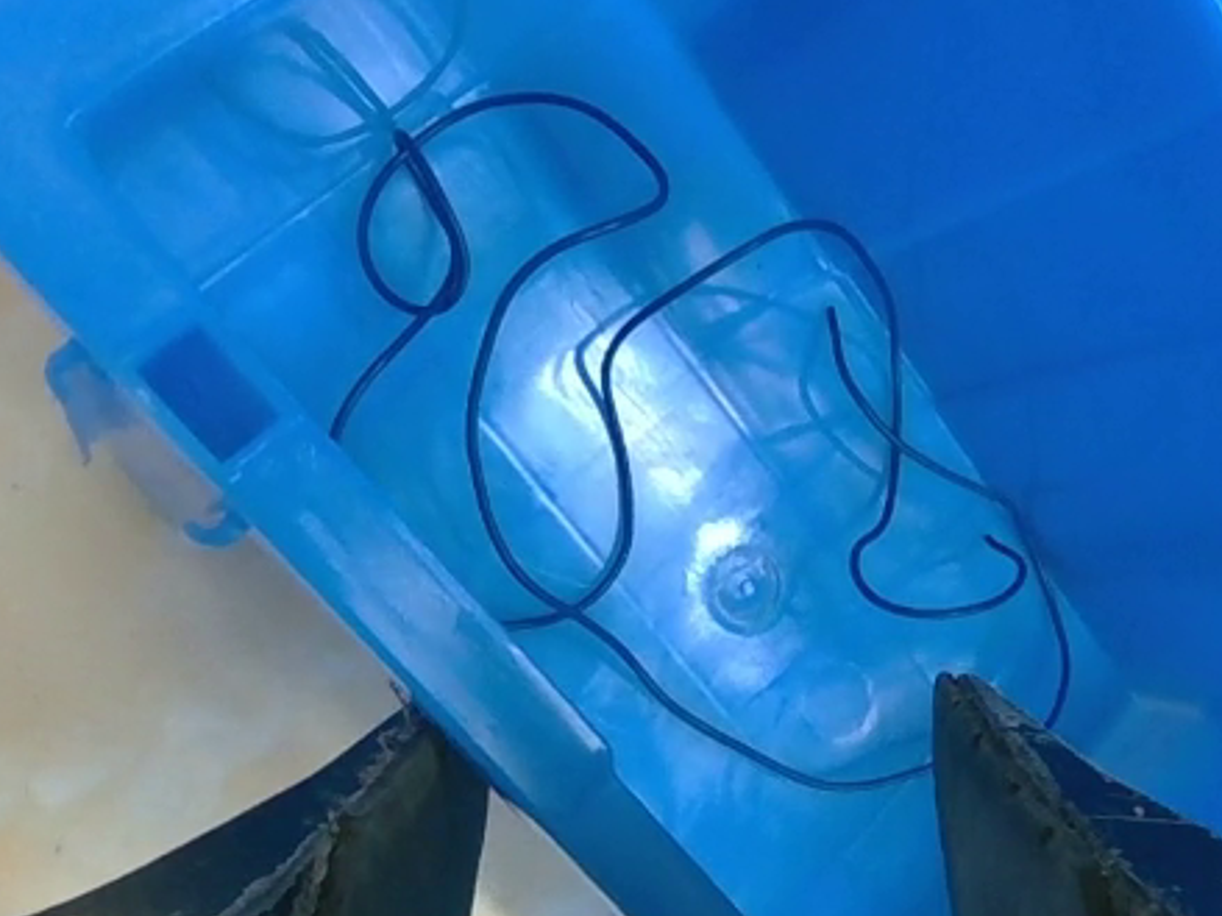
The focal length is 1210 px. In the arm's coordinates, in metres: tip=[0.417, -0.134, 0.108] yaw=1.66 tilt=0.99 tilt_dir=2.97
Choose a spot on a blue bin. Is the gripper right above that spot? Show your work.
Blue bin: pixel (349, 132)
Where the gripper would land: (537, 682)
Error right in the image: about -0.038 m
Error up in the image: about 0.099 m
Image right, in the arm's axes = (cos(yaw), sin(yaw)) = (cos(1.66), sin(1.66)) = (-0.089, 0.996)
Image up, in the arm's axes = (-sin(yaw), cos(yaw)) = (-0.996, -0.089)
Move = error right * image right + error up * image up = -0.038 * (-0.089, 0.996) + 0.099 * (-0.996, -0.089) = (-0.095, -0.047) m
Target = tip + move = (0.417, -0.134) + (-0.095, -0.047) = (0.322, -0.181) m
Length of the move = sqrt((-0.095)^2 + (-0.047)^2) = 0.106 m
Lined up (within 0.02 m)? 0.106 >= 0.02, so no
